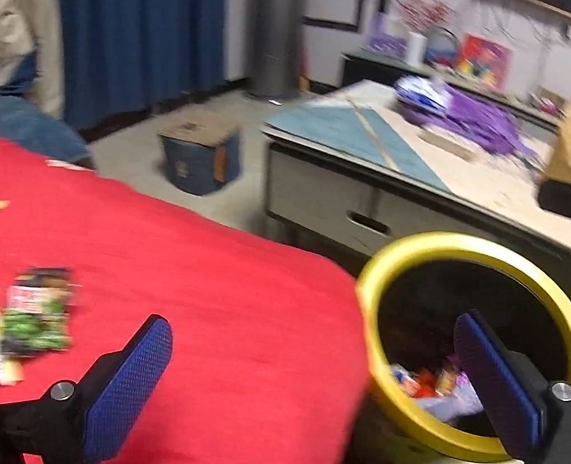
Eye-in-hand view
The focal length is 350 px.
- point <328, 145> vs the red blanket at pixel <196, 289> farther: point <328, 145>
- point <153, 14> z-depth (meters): 1.532
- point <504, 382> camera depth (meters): 0.067
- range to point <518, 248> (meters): 0.584
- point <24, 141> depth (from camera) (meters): 0.684
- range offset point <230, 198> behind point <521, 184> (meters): 0.637
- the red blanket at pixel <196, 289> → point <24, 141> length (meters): 0.819
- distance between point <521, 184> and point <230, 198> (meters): 1.002
